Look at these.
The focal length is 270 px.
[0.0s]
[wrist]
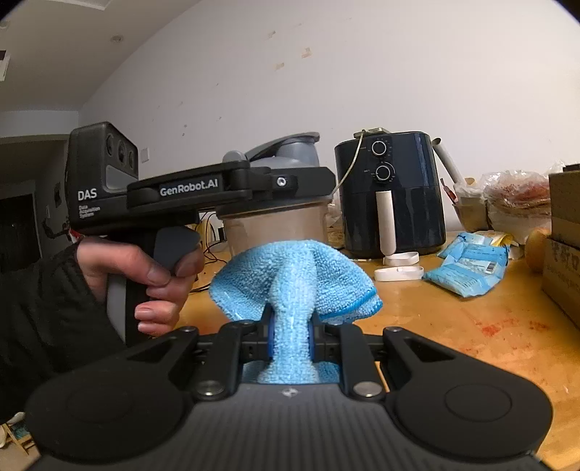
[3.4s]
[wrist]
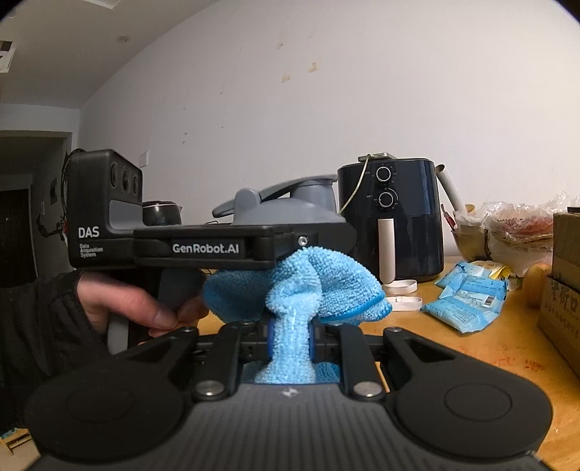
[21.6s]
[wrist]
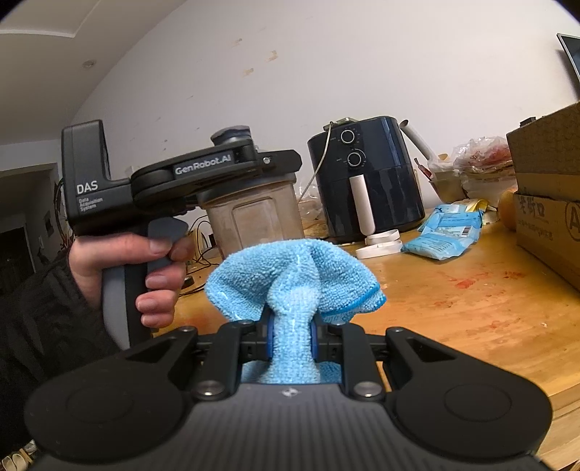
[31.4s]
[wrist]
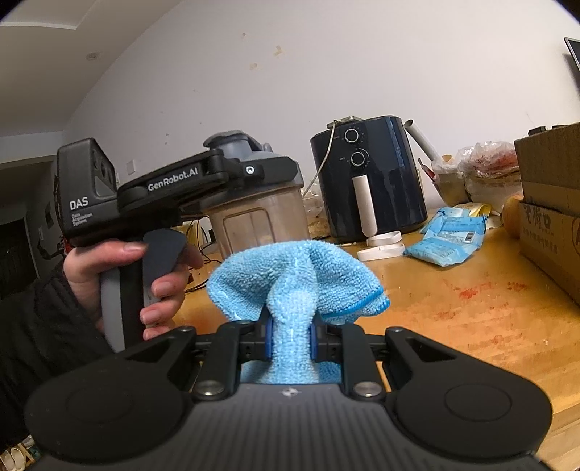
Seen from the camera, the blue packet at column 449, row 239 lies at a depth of 40.5 centimetres.
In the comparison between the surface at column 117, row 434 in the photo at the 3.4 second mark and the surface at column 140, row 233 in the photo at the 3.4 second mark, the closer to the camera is the surface at column 117, row 434 in the photo at the 3.4 second mark.
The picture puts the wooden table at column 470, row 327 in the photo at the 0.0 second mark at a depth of 24.8 centimetres.
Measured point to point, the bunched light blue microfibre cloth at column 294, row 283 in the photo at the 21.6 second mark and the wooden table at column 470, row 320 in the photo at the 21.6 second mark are 19.0 centimetres apart.
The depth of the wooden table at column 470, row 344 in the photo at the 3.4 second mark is 28.2 centimetres.
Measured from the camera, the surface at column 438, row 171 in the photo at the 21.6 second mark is 66.3 centimetres away.
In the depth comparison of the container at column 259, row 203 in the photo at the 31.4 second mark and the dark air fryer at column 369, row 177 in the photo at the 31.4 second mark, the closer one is the container.
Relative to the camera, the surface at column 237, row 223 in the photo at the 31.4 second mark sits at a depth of 21.4 centimetres.
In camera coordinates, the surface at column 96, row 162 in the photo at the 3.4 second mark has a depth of 13.1 centimetres.
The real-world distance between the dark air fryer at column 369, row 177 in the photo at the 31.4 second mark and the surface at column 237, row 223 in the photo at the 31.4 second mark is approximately 47.7 centimetres.
